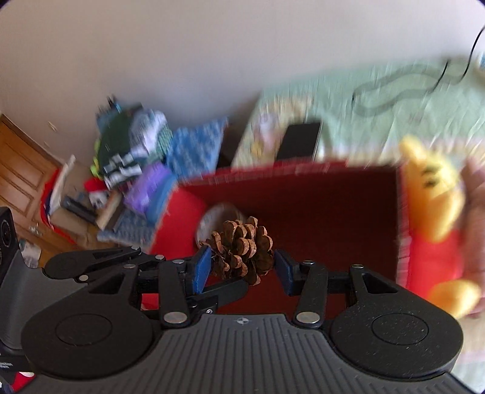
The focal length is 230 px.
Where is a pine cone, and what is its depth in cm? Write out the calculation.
Pixel: (241, 249)
Edges: (227, 221), (254, 284)
Span in the image = √((254 - 227)² + (284 - 221)²) = 69 px
Actual span ≈ 4.1 cm
Depth = focal length × actual span / span in the image = 230 × 4.1 / 69 = 13.7 cm
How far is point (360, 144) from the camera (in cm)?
27.8
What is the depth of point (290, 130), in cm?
35.8
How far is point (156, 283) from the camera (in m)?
0.082
